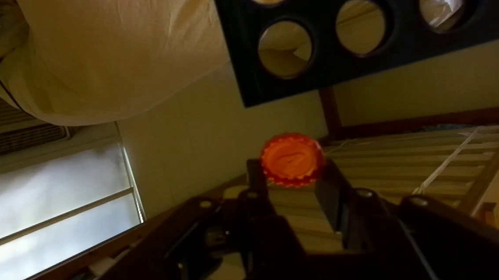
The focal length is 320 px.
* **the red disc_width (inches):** 1.2
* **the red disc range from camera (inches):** 6.2
